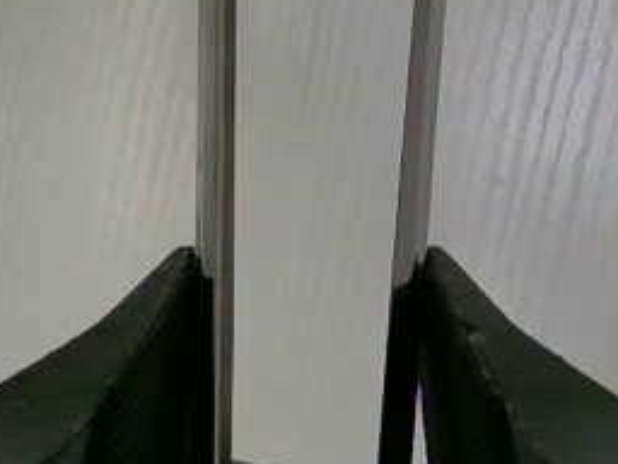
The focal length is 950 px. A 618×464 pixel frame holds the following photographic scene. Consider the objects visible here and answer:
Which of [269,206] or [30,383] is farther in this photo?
[269,206]

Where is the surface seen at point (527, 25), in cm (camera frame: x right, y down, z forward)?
(6.0, -5.7, 25.4)

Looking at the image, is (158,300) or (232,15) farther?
(232,15)

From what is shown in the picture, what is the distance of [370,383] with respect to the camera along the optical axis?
0.947ft

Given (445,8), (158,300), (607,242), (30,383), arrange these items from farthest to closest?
(607,242) → (445,8) → (158,300) → (30,383)

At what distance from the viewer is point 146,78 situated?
26.1cm

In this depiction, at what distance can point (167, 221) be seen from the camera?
0.274 metres

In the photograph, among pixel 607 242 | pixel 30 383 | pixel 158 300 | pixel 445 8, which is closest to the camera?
pixel 30 383

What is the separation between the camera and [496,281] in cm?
27.8

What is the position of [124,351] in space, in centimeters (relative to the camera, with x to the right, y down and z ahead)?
(-1.9, 1.2, 10.1)

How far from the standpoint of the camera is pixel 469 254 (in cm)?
27.5

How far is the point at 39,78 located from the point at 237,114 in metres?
0.056

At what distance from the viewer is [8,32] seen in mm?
258

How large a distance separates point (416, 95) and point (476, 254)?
1.98 inches

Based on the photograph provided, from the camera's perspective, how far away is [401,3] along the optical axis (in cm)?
25.3

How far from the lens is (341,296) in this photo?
0.280 m

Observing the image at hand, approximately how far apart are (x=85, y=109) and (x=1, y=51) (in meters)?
0.028

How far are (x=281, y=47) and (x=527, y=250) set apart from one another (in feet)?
0.301

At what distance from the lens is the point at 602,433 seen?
8.1 cm

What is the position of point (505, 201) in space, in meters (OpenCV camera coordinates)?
(0.056, -0.009, 0.270)

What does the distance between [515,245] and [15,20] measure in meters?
0.154

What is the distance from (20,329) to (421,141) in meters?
0.130
